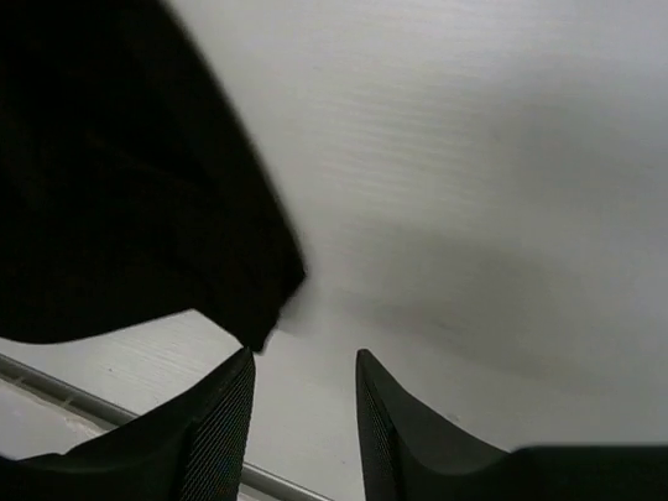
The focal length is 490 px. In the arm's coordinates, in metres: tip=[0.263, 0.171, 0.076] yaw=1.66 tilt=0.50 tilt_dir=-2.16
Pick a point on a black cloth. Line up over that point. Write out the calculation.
Black cloth: pixel (102, 201)
Going straight down, the gripper lands at: (373, 261)
Gap right in the picture ≈ -0.133 m
Gap up in the picture ≈ 0.010 m
Picture right, in the arm's axes = (cos(yaw), sin(yaw)) = (cos(1.66), sin(1.66)) = (-0.089, 0.996)
Picture up, in the arm's axes = (-sin(yaw), cos(yaw)) = (-0.996, -0.089)
Move = gap right × picture right + gap up × picture up = -0.133 × (-0.089, 0.996) + 0.010 × (-0.996, -0.089) = (0.002, -0.133) m
New position = tip + move = (0.263, 0.171) + (0.002, -0.133) = (0.265, 0.038) m
Length of the move = √(0.002² + (-0.133)²) = 0.133 m
Already lined up (within 0.02 m)? 0.133 ≥ 0.02, so no
